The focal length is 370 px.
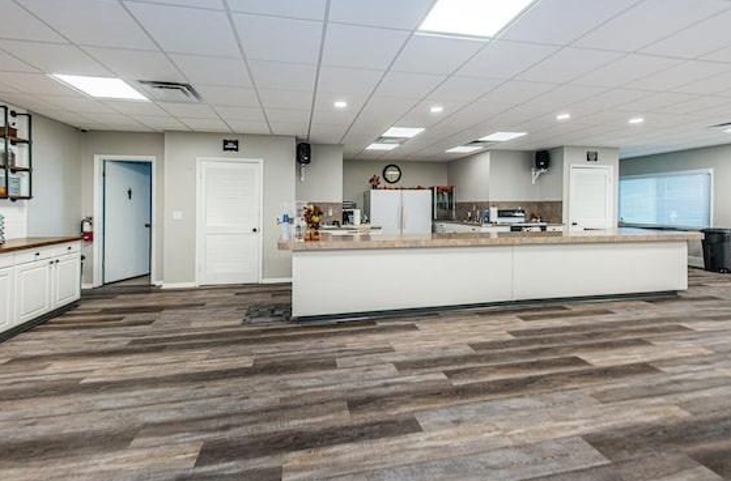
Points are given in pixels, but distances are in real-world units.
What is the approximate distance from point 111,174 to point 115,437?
17.4 ft

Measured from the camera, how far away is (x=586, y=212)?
24.9 feet

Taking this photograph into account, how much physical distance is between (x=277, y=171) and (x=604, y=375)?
5.07m

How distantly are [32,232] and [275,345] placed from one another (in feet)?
12.7

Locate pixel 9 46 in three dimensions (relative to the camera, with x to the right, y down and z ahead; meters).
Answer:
(-2.79, -1.52, 2.75)

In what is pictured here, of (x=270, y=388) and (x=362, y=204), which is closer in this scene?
(x=270, y=388)

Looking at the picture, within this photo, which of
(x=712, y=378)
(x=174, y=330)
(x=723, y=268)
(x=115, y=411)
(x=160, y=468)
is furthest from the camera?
(x=723, y=268)

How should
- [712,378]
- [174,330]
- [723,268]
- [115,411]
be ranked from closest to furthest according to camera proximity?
[115,411], [712,378], [174,330], [723,268]

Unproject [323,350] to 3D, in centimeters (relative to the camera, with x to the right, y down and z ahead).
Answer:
(-37, 95, 319)

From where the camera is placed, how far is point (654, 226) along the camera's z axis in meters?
8.56

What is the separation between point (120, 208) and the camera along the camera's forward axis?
6.11m

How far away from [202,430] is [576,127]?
20.5 feet

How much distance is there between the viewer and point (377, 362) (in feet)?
9.67

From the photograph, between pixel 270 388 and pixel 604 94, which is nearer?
pixel 270 388

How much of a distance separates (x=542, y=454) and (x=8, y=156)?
5.79 meters

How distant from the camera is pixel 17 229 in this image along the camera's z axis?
4.37 metres

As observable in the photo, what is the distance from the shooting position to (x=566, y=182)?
7.40m

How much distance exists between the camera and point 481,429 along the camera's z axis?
82.0 inches

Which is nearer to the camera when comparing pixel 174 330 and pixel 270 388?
pixel 270 388

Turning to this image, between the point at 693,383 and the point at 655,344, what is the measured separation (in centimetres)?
81

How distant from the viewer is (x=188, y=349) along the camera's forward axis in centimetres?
320

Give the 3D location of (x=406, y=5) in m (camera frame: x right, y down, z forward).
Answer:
(0.25, -1.47, 2.28)

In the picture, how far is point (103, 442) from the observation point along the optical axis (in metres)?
1.91
